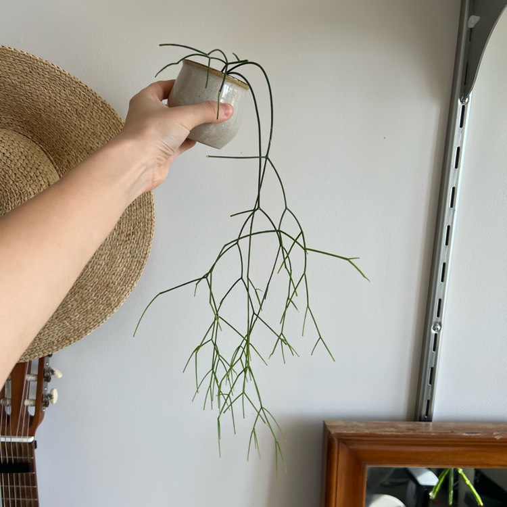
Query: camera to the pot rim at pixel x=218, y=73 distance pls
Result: 68.1 cm
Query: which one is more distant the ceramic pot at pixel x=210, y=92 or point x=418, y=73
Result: Point x=418, y=73
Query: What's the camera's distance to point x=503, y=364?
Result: 93.2 cm
